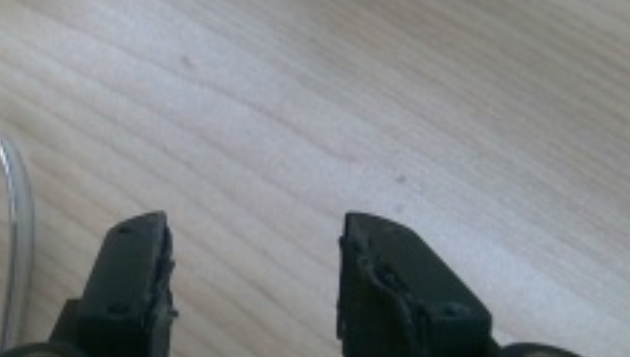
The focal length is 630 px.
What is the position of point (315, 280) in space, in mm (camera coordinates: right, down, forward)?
(0, 27, 167)

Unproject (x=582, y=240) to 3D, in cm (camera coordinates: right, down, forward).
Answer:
(6.9, 1.7, 17.8)

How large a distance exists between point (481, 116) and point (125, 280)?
12.5cm

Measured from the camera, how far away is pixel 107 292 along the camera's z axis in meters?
0.075

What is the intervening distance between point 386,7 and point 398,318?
119mm

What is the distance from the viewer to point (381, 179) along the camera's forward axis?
17.3 cm

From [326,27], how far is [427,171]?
48 millimetres

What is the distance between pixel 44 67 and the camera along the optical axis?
0.165m

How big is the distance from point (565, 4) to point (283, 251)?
4.02 inches

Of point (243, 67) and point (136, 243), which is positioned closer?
point (136, 243)

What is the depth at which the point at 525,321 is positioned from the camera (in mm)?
173

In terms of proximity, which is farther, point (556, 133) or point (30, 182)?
point (556, 133)

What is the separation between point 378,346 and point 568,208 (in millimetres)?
110

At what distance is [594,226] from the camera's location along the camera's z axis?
0.179 meters

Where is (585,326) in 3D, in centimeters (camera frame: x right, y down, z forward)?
(6.9, 3.9, 17.5)

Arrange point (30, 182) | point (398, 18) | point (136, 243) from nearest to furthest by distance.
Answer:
point (136, 243) < point (30, 182) < point (398, 18)

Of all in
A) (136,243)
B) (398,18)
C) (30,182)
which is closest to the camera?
(136,243)

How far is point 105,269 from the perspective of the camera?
81 mm

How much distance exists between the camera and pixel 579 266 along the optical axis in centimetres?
17.7

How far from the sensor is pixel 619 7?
18.9cm

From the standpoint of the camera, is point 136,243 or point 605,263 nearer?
point 136,243

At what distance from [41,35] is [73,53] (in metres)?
0.010

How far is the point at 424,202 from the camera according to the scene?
6.84 inches
